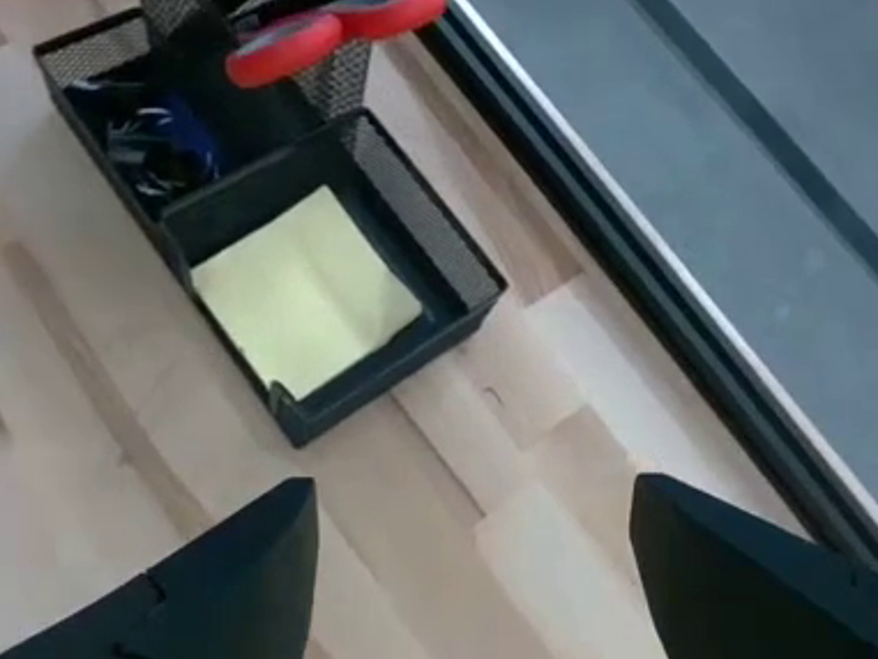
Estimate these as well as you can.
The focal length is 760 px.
Suppose two grippers wait at opposite side edges of the image. Which one, right or left, has the longer reach to the black organizer seen at <298, 134>?
A. right
B. left
Answer: A
If the robot turned its wrist camera as little as possible so that the black organizer seen at <298, 134> ended up dead centre, would it turn right or left?
A. right
B. left
Answer: B
